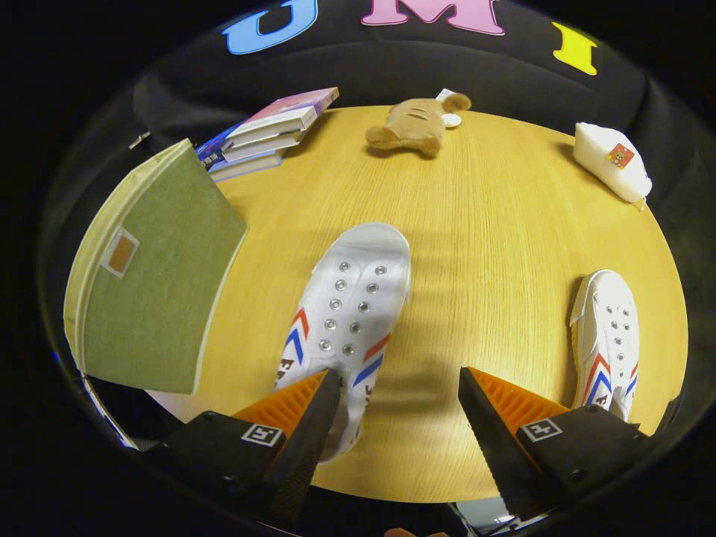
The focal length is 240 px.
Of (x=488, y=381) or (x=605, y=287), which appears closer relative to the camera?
(x=488, y=381)

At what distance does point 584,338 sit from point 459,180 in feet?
0.917

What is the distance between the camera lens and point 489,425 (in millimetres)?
74

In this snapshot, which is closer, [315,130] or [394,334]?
[394,334]

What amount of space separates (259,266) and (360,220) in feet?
0.455

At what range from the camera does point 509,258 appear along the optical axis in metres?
0.226

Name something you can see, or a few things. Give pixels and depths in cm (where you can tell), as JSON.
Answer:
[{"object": "wooden table", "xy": [498, 246], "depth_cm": 23.7}, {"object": "green storage box", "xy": [155, 298]}]

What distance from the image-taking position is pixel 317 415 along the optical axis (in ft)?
0.320

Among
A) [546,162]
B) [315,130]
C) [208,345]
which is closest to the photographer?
[208,345]

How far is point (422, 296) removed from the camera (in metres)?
0.223

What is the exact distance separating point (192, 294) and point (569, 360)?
41.1 cm

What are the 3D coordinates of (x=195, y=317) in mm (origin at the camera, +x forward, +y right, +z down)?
(240, -199, 62)

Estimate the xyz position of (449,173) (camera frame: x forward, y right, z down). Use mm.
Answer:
(316, 128, -163)

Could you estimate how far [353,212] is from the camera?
0.302 metres

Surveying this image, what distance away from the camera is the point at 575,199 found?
25.5 centimetres

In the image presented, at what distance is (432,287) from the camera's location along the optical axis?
0.226 metres

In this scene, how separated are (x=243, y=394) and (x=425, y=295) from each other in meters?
0.224

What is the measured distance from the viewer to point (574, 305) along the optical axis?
173mm
